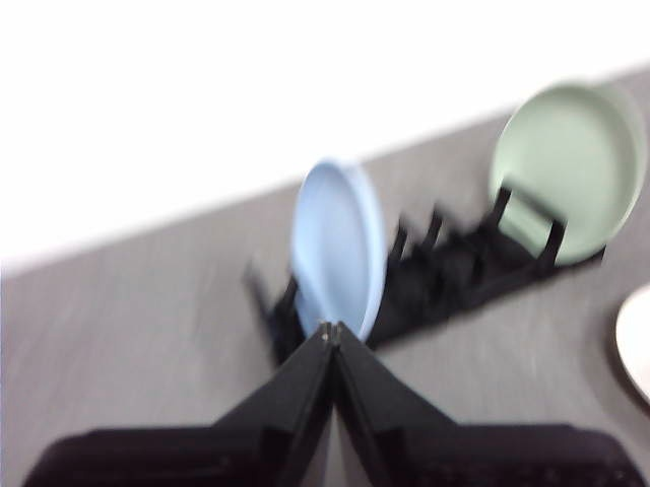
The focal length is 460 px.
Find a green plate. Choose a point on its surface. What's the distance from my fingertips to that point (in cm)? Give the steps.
Where the fingertips would meet: at (332, 337), depth ≈ 13.3 cm
Green plate: at (572, 147), depth ≈ 52.5 cm
Ahead = object depth − fingertip depth = 52.5 − 13.3 = 39.2 cm
Right of the fingertips ≈ 27.1 cm
Down from the fingertips ≈ -13.6 cm
Straight-line distance = √(ahead² + right² + down²) = √(39.2² + 27.1² + (-13.6)²) = 49.6 cm
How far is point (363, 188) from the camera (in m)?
0.410
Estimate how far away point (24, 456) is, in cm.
44.6
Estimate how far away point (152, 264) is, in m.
0.667
